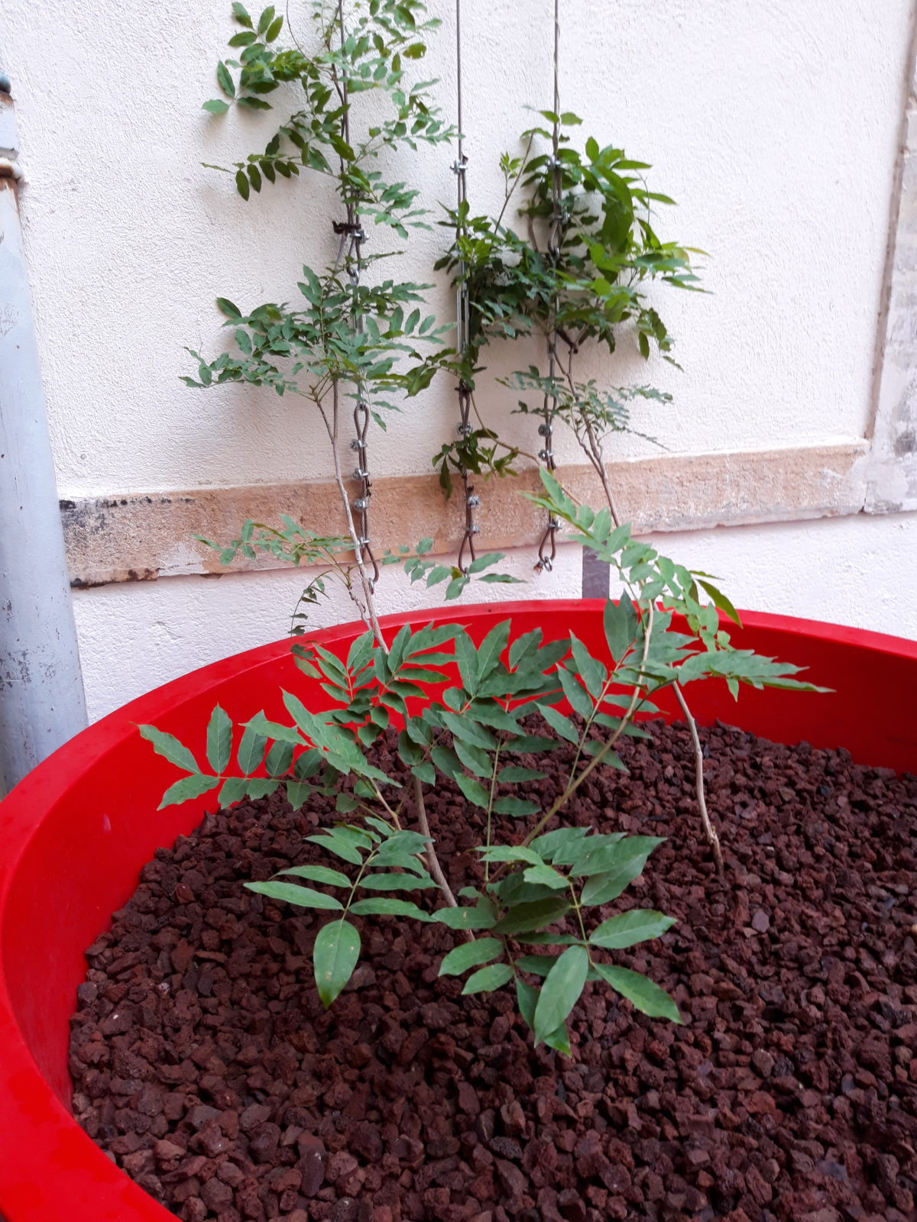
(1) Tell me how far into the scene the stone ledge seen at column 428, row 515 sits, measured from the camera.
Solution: Around 124.5 centimeters.
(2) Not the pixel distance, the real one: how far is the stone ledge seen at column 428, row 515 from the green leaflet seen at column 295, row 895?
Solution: That's roughly 70.8 centimeters.
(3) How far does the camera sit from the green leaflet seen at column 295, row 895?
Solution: 59.1 centimeters.
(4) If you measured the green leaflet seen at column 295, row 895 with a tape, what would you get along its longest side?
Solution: It's about 5.5 centimeters long.
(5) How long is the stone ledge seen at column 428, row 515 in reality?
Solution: 93.5 centimeters.
